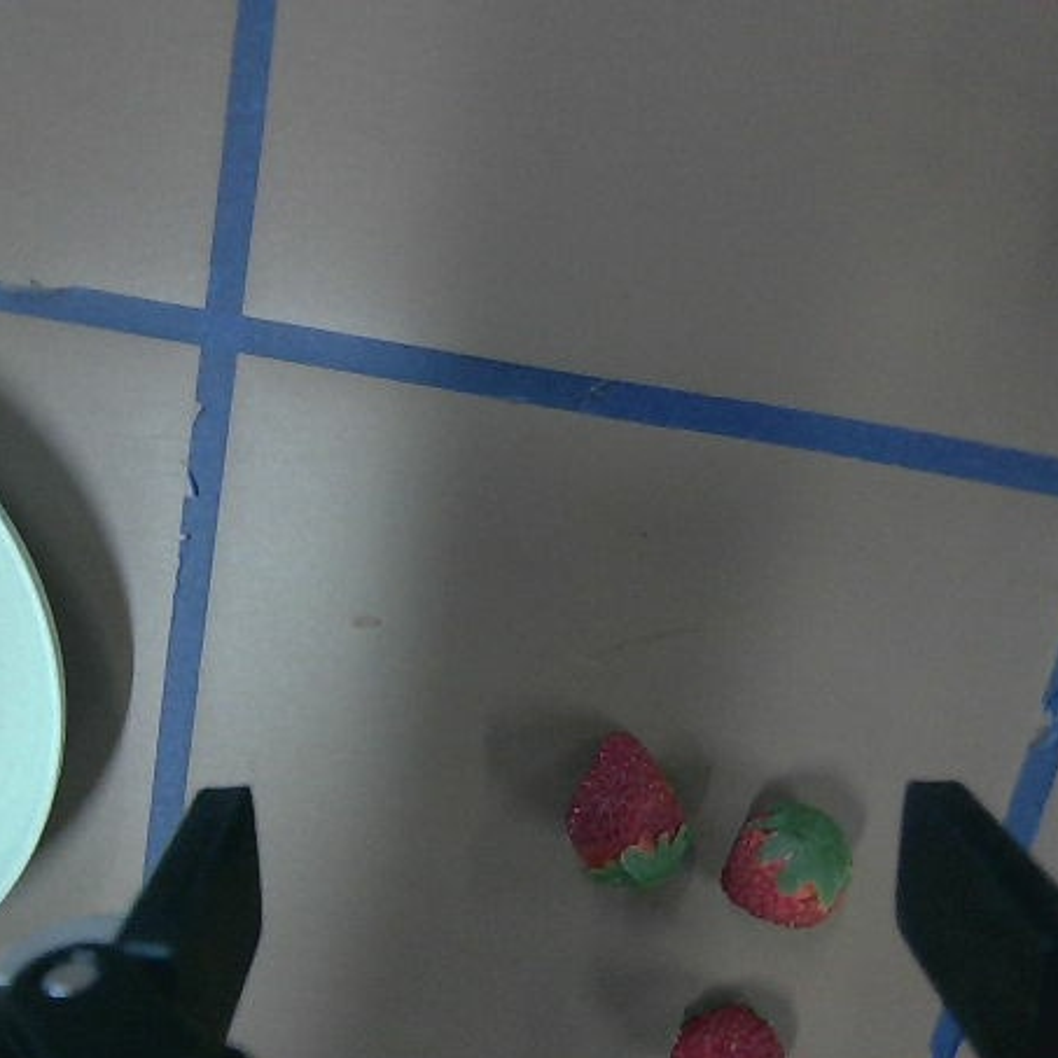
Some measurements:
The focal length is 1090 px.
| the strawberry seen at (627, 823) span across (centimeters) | 2.9 |
